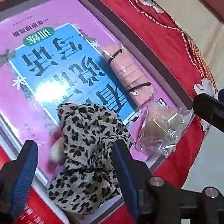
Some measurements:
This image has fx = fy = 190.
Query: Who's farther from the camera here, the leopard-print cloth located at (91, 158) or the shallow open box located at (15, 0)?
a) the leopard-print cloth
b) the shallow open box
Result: b
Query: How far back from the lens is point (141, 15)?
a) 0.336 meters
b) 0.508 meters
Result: a
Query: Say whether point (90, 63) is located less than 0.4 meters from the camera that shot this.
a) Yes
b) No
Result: a
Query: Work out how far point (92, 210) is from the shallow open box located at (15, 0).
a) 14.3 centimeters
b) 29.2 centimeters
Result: b
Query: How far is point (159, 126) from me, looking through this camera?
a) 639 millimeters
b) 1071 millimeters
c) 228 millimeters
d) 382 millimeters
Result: c
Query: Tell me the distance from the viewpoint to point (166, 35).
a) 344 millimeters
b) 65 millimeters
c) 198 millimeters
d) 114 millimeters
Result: a
